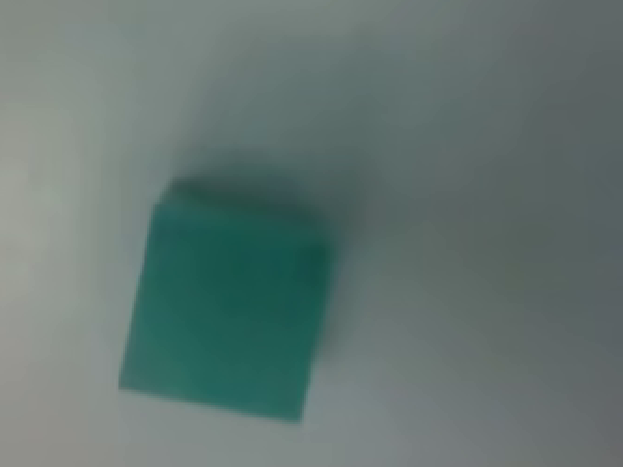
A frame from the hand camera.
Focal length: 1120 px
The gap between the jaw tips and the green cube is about 11.9 cm.
